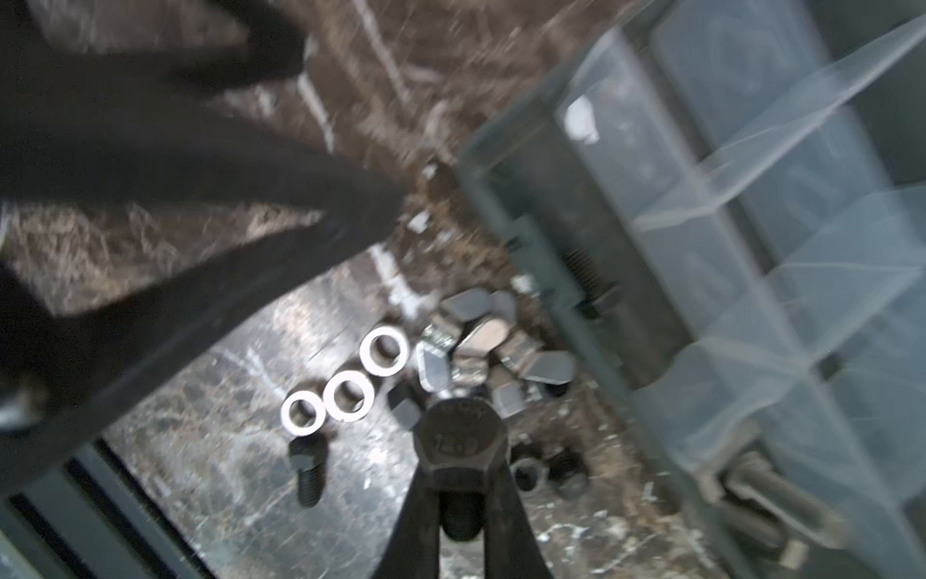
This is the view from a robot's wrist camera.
(1) Panning a tight window horizontally from the black hex-headed metal bolt near column 306, row 447 toward the black nut near column 570, row 481: is that a pan to the left or right?
Solution: right
(2) If the black hex-headed metal bolt near column 306, row 447 were nudged slightly to the right from the camera's view, would the black hex-headed metal bolt near column 306, row 447 and the black nut near column 570, row 481 end up closer together or further apart?
Solution: closer together
